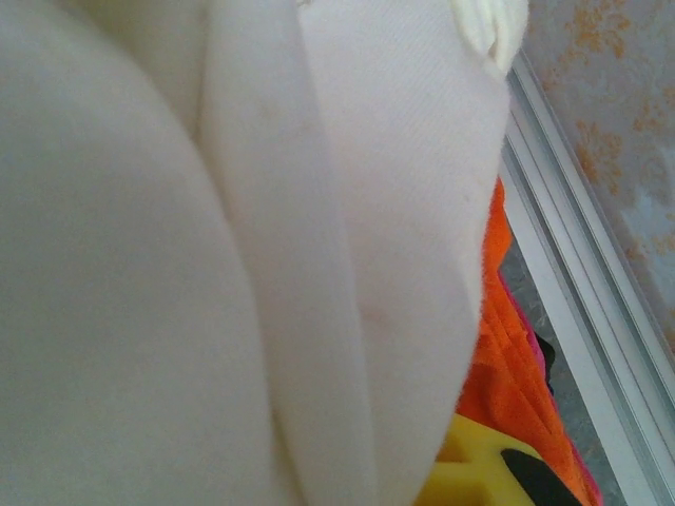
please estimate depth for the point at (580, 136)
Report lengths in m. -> 0.282 m
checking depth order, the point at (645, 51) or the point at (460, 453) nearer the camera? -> The point at (460, 453)
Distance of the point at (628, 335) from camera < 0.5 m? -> Yes
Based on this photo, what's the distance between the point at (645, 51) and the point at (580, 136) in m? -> 0.075 m
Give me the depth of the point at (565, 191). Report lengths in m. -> 0.273 m
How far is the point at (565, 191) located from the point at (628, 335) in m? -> 0.098 m
